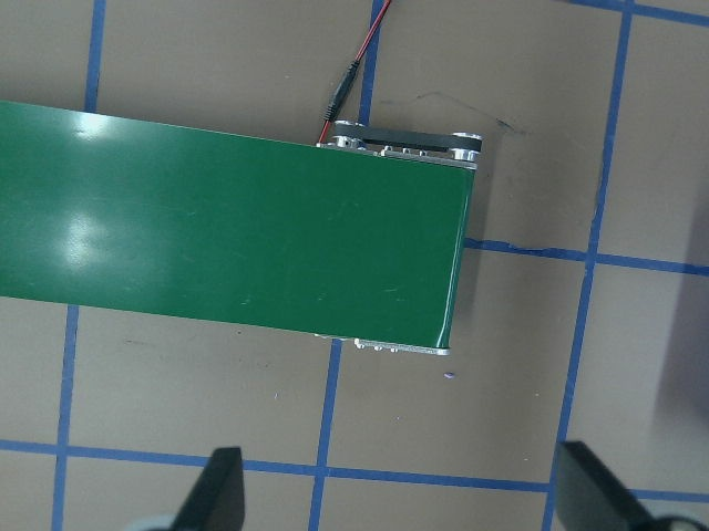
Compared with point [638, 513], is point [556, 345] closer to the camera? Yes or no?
No.
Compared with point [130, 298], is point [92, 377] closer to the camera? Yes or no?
No.
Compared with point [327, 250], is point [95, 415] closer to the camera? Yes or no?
No.
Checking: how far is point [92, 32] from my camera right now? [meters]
0.447
